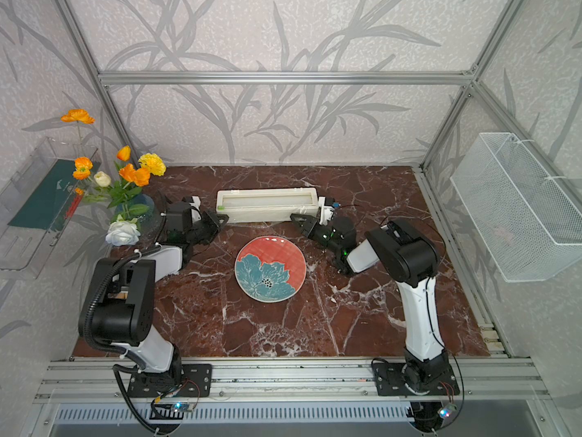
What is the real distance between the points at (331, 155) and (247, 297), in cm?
66.9
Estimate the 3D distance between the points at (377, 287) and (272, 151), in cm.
63.6
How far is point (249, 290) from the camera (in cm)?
87.7
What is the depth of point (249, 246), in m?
0.977
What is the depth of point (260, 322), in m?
0.843
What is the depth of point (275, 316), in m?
0.859
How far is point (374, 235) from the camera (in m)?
0.639
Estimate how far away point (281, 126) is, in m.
1.130
